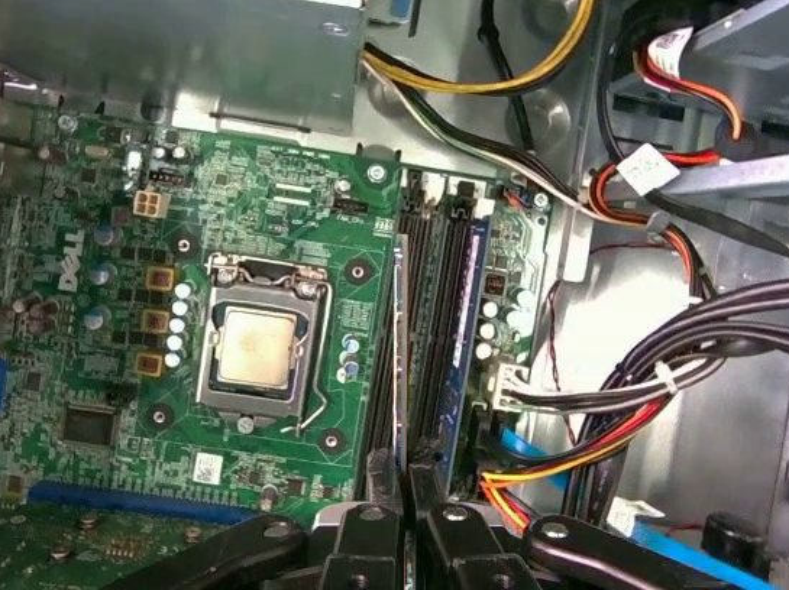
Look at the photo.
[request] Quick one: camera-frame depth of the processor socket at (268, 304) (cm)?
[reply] Looks like 24 centimeters.
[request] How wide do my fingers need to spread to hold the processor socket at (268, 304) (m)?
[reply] That'd be about 0.05 meters.
